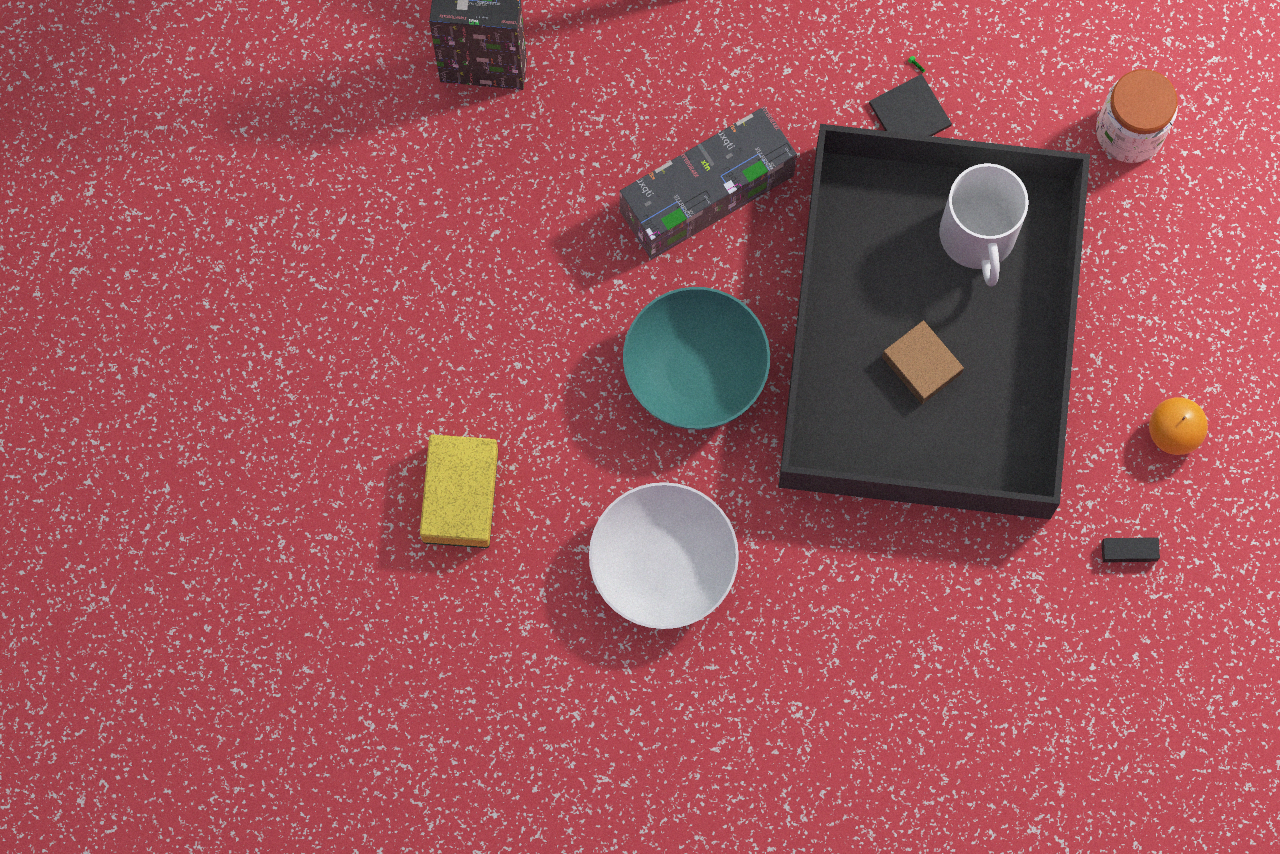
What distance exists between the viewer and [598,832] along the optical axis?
311.1 centimetres

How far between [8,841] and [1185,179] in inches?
58.66

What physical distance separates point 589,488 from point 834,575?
285 millimetres

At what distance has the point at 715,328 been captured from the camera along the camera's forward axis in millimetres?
3240

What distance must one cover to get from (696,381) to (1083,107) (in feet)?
1.800

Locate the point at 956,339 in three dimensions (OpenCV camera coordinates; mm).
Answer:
(352, -97, 3246)

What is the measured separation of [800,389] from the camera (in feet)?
10.603

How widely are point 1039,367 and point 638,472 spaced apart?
1.512ft

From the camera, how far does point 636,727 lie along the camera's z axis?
123.59 inches

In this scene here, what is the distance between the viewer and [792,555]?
125.48 inches

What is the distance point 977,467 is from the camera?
320.9 centimetres

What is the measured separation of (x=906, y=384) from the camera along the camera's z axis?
3.227 meters

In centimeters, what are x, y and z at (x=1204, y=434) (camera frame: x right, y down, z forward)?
(61.5, 0.8, 317.8)

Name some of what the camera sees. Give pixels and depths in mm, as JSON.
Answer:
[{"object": "box", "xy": [707, 182], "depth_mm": 3219}, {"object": "bowl", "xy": [696, 358], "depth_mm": 3240}]

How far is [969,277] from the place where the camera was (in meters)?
3.265
